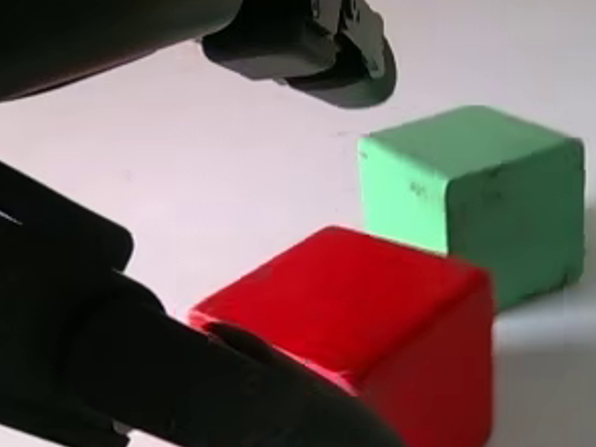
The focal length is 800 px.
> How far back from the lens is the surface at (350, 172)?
~34.3 cm
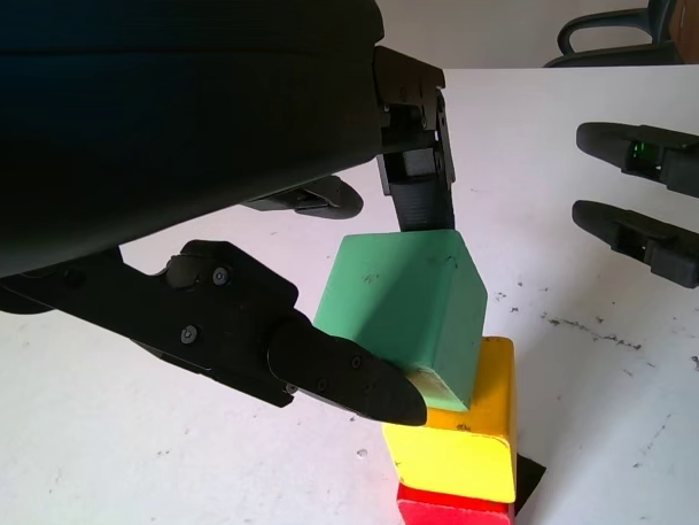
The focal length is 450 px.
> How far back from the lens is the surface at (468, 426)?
~16.0 cm
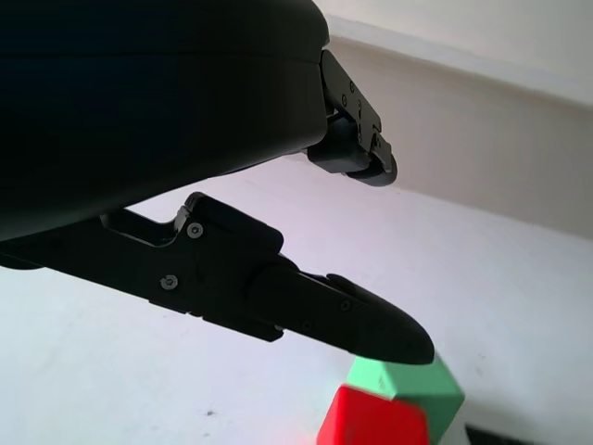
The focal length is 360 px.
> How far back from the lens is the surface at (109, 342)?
~24.2 cm
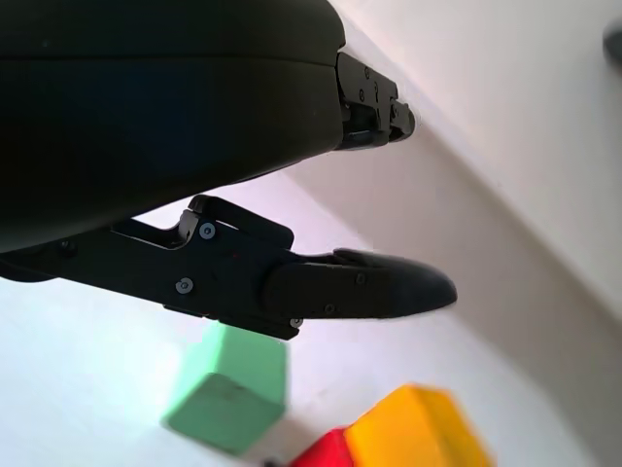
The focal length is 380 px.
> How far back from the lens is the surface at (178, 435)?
~19.1 cm
